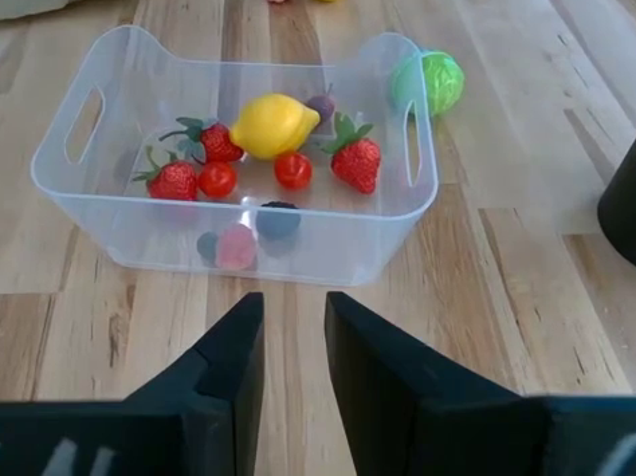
1. How wide is the yellow lemon at 274,125, so I know how far to open the claw?
4.6 cm
2. From the camera, how far is the yellow lemon at 274,125?
27.6 cm
